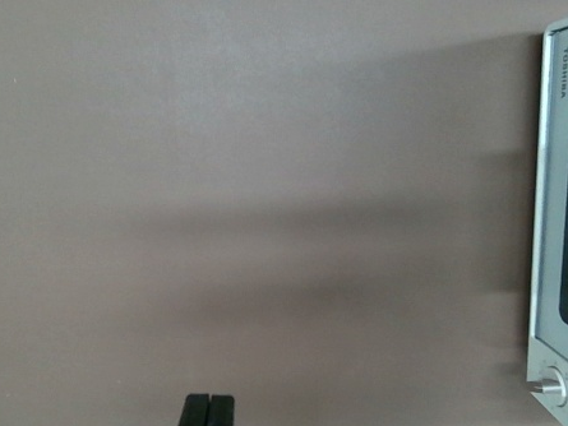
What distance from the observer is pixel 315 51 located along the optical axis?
0.492 m

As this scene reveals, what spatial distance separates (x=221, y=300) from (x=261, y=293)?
43 millimetres

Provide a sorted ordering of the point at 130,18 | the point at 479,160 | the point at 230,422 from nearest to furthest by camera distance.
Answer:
the point at 230,422
the point at 130,18
the point at 479,160

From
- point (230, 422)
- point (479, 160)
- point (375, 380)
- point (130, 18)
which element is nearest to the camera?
point (230, 422)

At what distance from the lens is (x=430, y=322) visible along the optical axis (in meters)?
0.542

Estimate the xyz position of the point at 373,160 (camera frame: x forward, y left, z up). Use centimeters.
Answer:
(51.1, -8.9, 5.3)

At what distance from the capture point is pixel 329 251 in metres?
0.524

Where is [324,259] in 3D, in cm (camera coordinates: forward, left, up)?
(52.5, -4.3, -5.0)

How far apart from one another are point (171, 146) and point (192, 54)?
0.091 m

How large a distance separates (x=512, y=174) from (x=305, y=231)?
0.218 m

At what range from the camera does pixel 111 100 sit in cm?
48.8

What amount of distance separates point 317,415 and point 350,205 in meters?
0.244

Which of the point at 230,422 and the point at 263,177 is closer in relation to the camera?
the point at 230,422

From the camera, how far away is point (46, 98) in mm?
484

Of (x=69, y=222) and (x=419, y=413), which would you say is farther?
(x=419, y=413)

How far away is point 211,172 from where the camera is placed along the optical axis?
0.504 metres

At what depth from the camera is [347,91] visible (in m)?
0.499

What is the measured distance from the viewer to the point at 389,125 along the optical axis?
50.6 centimetres

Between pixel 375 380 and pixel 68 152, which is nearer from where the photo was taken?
pixel 68 152

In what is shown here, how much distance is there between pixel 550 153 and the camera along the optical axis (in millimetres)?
481

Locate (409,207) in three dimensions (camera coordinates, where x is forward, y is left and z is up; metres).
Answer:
(0.520, -0.128, 0.005)

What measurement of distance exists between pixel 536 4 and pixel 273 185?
11.89 inches

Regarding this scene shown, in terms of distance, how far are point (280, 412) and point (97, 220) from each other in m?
0.297
